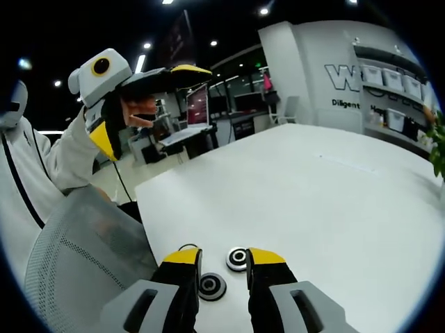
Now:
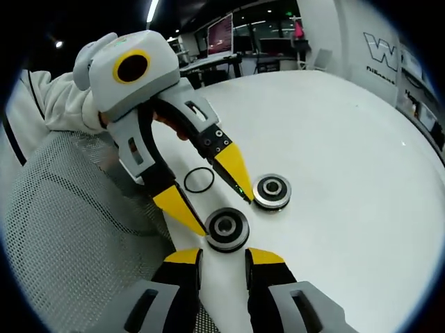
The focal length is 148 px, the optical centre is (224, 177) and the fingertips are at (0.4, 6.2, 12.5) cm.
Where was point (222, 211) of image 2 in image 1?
[206, 275]
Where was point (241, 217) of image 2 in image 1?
[219, 278]
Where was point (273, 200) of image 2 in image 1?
[241, 264]
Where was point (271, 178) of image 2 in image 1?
[239, 250]
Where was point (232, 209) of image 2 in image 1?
[213, 273]
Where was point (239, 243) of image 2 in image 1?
[220, 294]
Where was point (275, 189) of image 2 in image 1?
[241, 257]
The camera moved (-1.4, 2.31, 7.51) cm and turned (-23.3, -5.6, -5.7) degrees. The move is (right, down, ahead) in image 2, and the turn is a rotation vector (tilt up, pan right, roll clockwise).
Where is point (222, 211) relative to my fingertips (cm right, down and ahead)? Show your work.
Match in image 1: (206, 275)
Lens distortion: too large to triangulate
Depth ≈ 13.9 cm
Right of the camera = (x − centre x) × depth ÷ focal length = (222 − 224) × 13.9 ÷ 148 = -0.2 cm
Down from the camera = (y − centre y) × depth ÷ focal length = (211 − 177) × 13.9 ÷ 148 = 3.2 cm
From the fingertips = (right, down, depth) − fingertips = (-0.2, 3.2, 13.9) − (0.4, 6.2, 12.5) = (-0.6, -3.0, 1.4) cm
Between the fingers? no
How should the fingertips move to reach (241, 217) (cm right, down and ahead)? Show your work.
Match in image 1: (219, 278)
Lens distortion: too large to triangulate
Depth ≈ 13.3 cm
Right of the camera = (x − centre x) × depth ÷ focal length = (241 − 224) × 13.3 ÷ 148 = 1.5 cm
Down from the camera = (y − centre y) × depth ÷ focal length = (217 − 177) × 13.3 ÷ 148 = 3.6 cm
From the fingertips = (right, down, depth) − fingertips = (1.5, 3.6, 13.3) − (0.4, 6.2, 12.5) = (1.1, -2.6, 0.8) cm
Between the fingers? no
